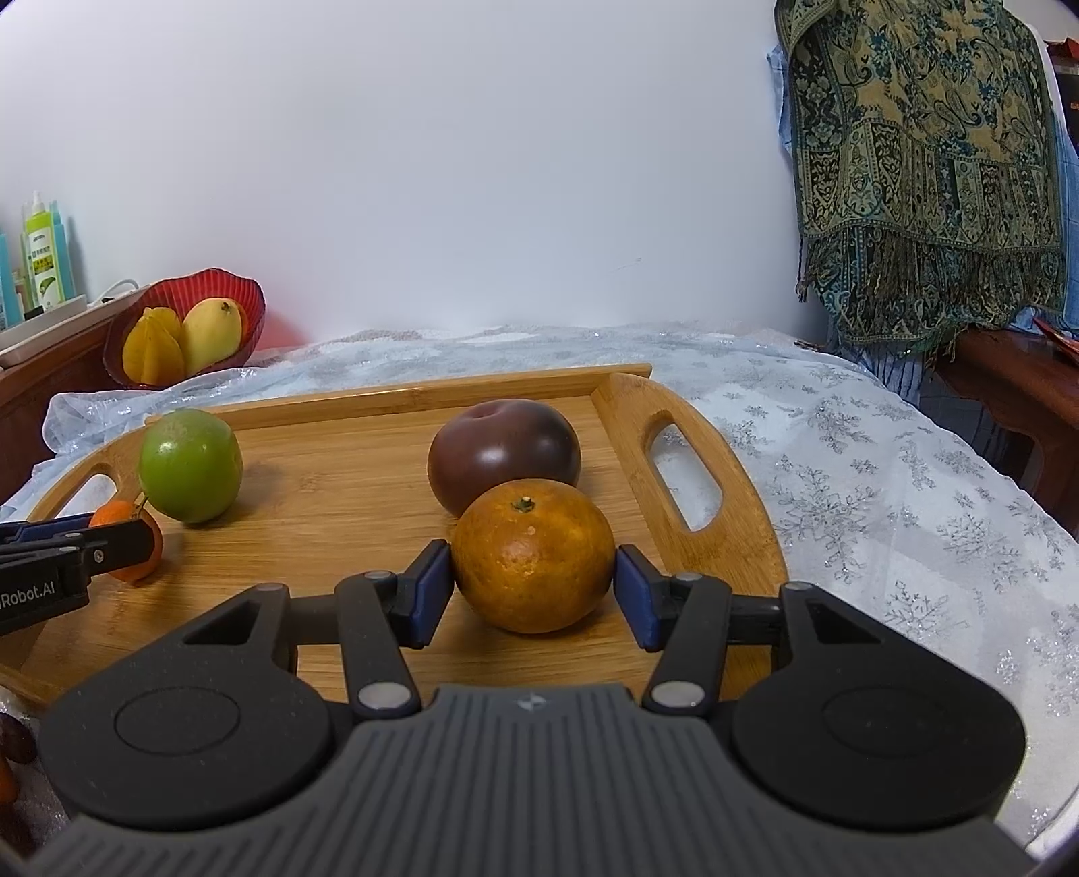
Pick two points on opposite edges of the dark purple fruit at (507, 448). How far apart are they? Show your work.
Real size ≈ 6.5 cm
Edge pixels: (427, 471), (574, 431)
Size in the image = √((574 − 427)² + (471 − 431)²) = 152 px
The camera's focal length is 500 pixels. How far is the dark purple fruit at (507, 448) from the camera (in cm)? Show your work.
Distance from the camera = focal length × real size / size in the image = 500 × 6.5 / 152 = 21.4 cm
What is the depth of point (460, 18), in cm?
46.9
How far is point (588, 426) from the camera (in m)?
0.29
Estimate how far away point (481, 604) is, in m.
0.14
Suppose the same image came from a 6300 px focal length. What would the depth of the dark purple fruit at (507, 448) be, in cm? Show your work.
Distance from the camera = focal length × real size / size in the image = 6300 × 6.5 / 152 = 269.4 cm
